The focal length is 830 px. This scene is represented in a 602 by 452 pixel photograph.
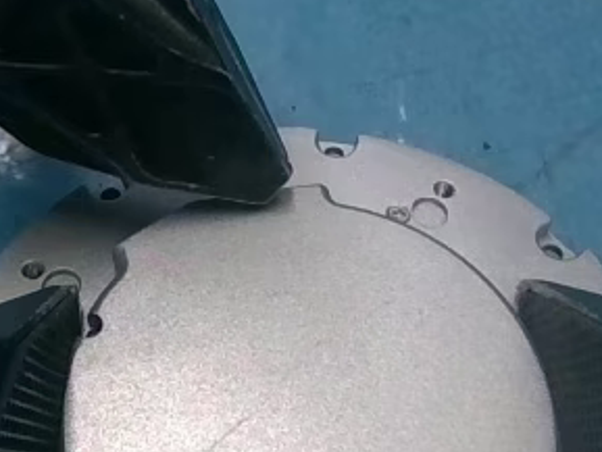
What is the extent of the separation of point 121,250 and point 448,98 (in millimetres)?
91

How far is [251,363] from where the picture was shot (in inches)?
3.68

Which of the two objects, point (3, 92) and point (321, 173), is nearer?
point (3, 92)

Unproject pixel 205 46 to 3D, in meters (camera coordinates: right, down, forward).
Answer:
(-0.011, -0.020, 0.092)

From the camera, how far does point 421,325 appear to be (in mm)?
99

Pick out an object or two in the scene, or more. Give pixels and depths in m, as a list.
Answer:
- lid [298,403]: 0.091 m

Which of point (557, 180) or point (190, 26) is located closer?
point (190, 26)

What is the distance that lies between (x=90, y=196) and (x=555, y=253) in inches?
2.52

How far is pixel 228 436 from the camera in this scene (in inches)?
3.46

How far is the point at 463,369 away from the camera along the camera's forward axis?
0.10 metres

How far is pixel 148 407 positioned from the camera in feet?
0.29

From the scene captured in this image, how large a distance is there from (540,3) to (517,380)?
4.60 inches

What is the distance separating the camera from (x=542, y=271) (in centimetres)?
11.2

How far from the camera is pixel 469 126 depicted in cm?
16.9

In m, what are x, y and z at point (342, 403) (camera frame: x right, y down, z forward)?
(0.004, 0.019, 0.092)

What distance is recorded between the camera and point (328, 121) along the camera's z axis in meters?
0.17

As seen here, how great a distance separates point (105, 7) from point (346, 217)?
0.136 ft
